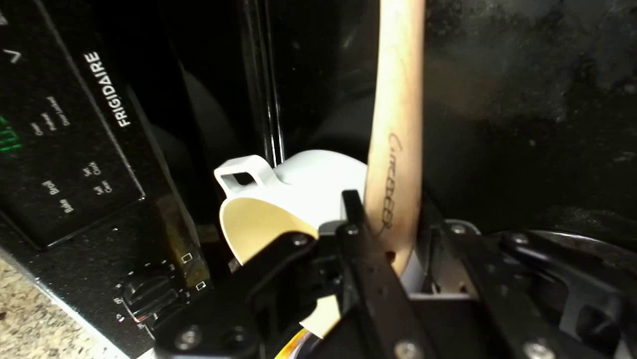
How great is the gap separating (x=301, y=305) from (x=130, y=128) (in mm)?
250

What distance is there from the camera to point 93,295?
381 millimetres

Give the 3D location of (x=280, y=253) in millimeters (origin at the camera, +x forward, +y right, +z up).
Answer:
(114, -13, -23)

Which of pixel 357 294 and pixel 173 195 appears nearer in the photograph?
pixel 357 294

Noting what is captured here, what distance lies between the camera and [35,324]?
1.482ft

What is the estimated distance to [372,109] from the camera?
0.36m

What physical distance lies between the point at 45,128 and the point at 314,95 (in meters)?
0.24

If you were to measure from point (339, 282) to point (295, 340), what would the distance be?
0.54m

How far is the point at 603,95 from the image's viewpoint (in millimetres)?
237

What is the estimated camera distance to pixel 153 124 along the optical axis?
1.105 feet

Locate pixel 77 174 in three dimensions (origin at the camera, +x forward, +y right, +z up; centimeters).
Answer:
(29.6, -19.7, 0.5)

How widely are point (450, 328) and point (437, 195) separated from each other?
0.31 metres

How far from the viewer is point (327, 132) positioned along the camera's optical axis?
0.42 metres

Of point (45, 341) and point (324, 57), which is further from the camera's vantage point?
point (45, 341)

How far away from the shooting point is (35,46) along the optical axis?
0.23 meters

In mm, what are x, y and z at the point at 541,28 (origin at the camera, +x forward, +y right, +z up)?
(234, 141, 97)

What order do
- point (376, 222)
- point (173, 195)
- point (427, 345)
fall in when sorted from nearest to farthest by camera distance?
point (427, 345) < point (376, 222) < point (173, 195)

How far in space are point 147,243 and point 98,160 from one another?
122mm

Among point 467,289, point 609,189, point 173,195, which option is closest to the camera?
point 467,289

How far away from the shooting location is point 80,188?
0.998 ft

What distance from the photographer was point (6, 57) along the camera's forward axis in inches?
8.77

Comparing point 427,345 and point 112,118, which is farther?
point 112,118

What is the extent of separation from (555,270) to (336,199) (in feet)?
0.78
